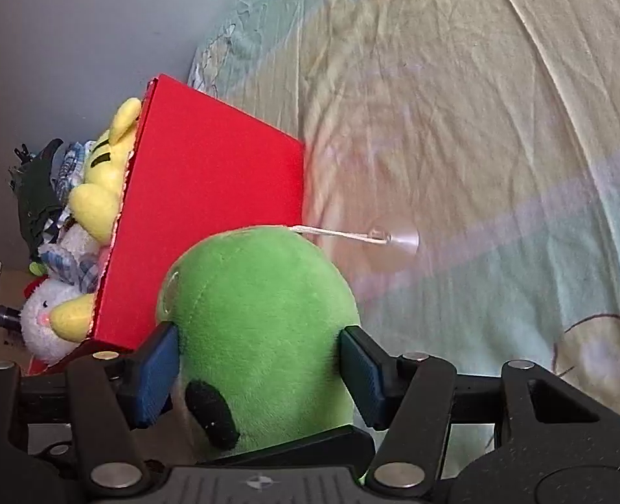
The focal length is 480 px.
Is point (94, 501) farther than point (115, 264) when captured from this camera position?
No

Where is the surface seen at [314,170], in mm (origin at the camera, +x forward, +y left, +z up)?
(354, -4, 60)

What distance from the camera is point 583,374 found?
0.513 feet

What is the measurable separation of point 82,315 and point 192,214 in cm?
9.3

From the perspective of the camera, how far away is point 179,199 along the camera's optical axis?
0.29 meters

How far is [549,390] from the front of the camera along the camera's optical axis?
0.267 feet

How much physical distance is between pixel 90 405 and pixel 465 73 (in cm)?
25.4

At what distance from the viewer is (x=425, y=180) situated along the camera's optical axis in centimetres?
26.0

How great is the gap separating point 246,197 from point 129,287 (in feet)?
0.36

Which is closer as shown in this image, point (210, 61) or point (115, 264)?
point (115, 264)

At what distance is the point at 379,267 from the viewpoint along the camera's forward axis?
0.891 feet

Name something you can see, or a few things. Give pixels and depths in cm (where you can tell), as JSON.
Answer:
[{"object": "string", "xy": [348, 234]}, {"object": "red box", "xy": [209, 210], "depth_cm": 30.4}]

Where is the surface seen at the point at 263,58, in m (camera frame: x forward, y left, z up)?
(0.522, 0.051, 0.221)

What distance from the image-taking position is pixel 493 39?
24.1cm

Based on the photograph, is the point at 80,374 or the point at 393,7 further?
the point at 393,7

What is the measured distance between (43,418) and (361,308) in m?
0.21

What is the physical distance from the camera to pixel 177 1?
29.16 inches

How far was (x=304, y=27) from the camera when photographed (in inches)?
17.98
